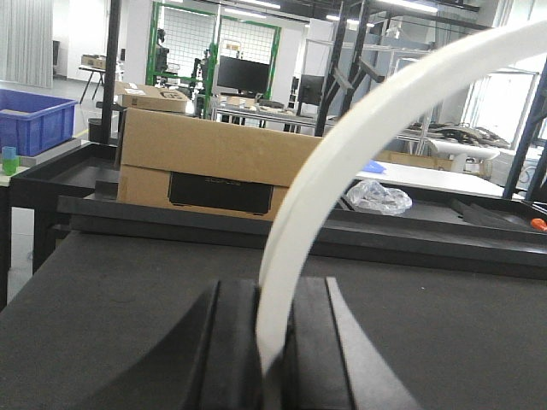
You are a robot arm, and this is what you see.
Input: am i right that the point at [395, 253] is further from camera than the point at [43, 173]
Reply YES or NO.
Output: NO
Input: am i right that the point at [146, 257] is further from camera than the point at [292, 342]
Reply YES or NO.
Output: YES
Input: am i right that the point at [276, 307] is further from camera than the point at [262, 185]
Reply YES or NO.
Output: NO
Input: Measure the straight-line distance from the point at [218, 193] to the point at [292, 342]. Spell it out.
Output: nine hundred twelve millimetres
Input: Depth to the point at [218, 193], please. Spell it out.
Output: nine hundred eighty-seven millimetres
Input: The point at [395, 253] is how far from the point at [262, 185]? Spell it out.
Output: three hundred seventy-two millimetres
Input: Find the real distance, not the image one, between the point at [146, 257] and the point at [43, 173]. Spell it out.
Output: seven hundred seventeen millimetres
